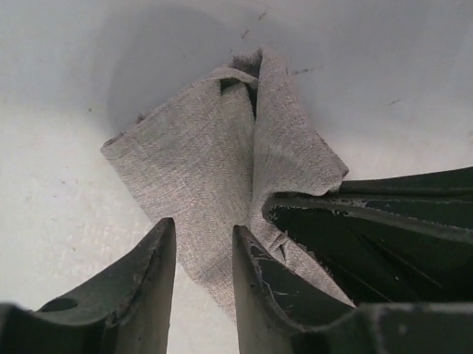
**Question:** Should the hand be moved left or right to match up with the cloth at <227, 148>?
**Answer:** I'm going with right.

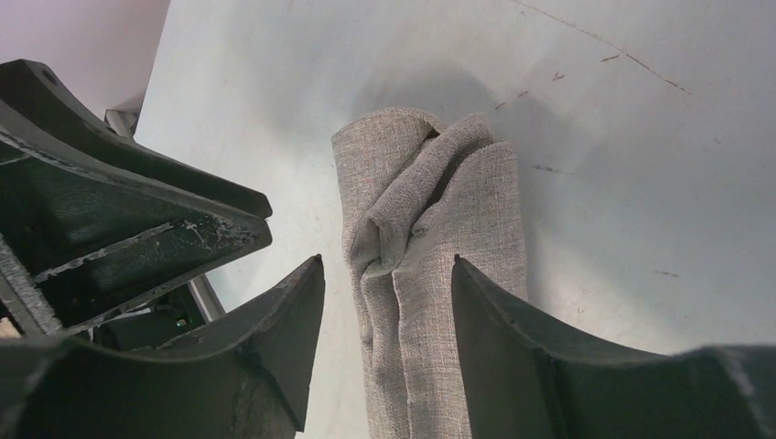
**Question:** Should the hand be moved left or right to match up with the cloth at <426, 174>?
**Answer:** I'm going with right.

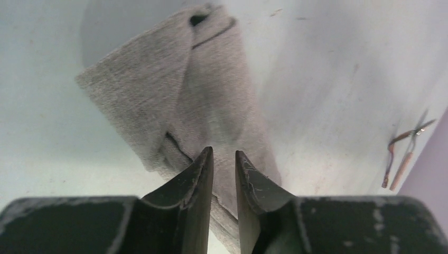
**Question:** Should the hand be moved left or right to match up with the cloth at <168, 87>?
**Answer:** I'm going with left.

